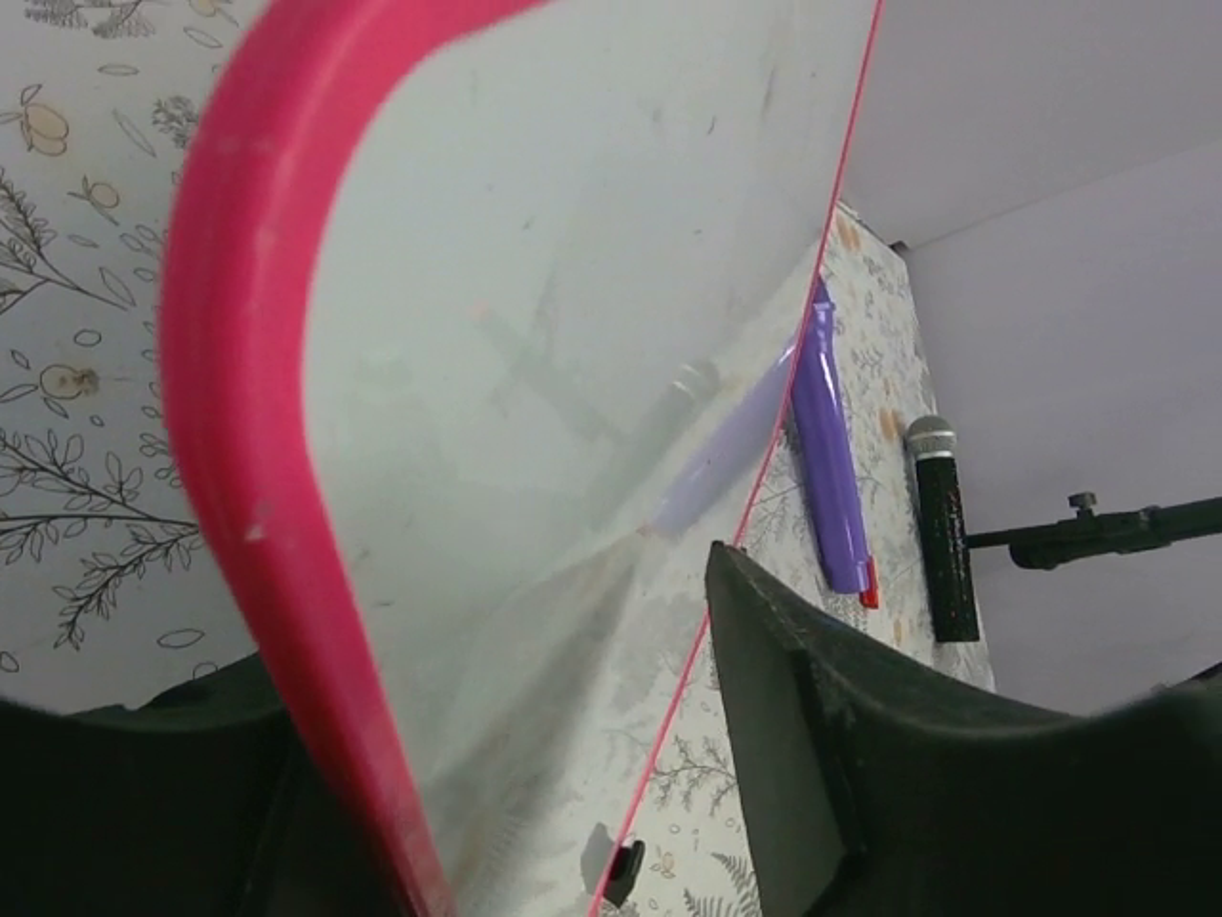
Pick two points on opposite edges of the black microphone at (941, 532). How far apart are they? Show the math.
Actual span ~ 22.4 cm
Opposite edges: (928, 417), (955, 641)
Span in the image = sqrt((955 - 928)**2 + (641 - 417)**2) = 226 px
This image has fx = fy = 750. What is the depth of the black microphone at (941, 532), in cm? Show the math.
Depth = focal length * actual span / span in the image = 750 * 22.4 / 226 = 74.3 cm
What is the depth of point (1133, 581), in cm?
85.8
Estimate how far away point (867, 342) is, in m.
0.755
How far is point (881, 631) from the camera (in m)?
0.614
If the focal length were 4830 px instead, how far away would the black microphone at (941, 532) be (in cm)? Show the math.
Depth = focal length * actual span / span in the image = 4830 * 22.4 / 226 = 478.7 cm
